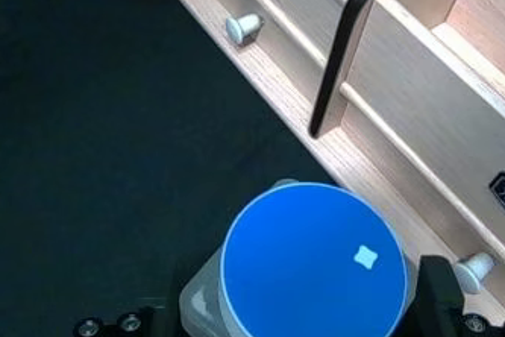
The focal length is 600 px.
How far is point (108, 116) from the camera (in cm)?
25.6
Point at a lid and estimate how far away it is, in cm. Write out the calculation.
Position in the image: (313, 264)
Endpoints: (222, 275), (407, 275)
Size in the image = 407 − 222 = 185 px
True size ≈ 5.4 cm
Distance = focal length × true size / size in the image = 600 × 5.4 / 185 = 17.5 cm
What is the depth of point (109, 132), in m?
0.251
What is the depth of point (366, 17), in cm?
19.5
